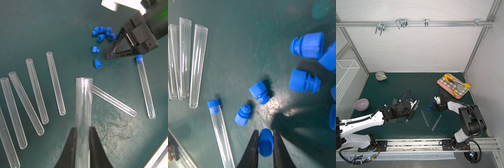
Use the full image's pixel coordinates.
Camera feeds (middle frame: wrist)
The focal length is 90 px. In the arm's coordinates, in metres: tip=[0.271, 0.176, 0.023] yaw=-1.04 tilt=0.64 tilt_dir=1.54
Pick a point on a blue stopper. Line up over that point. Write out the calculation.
Blue stopper: at (265, 143)
Going straight down, the gripper lands at: (271, 128)
Error right in the image ~ 0.009 m, ignoring height (the point only appears left of the landing spot because of the viewpoint)
Error up in the image ~ 0.003 m
Image right, in the arm's axes = (cos(yaw), sin(yaw)) = (cos(-1.04), sin(-1.04)) = (0.506, -0.862)
Image up, in the arm's axes = (-sin(yaw), cos(yaw)) = (0.862, 0.506)
Move = error right * image right + error up * image up = 0.009 * (0.506, -0.862) + 0.003 * (0.862, 0.506) = (0.007, -0.006) m
Target = tip + move = (0.271, 0.176) + (0.007, -0.006) = (0.278, 0.170) m
Length of the move = sqrt(0.007**2 + (-0.006)**2) = 0.009 m
Lined up to begin with (within 0.02 m)? 0.009 < 0.02, so yes
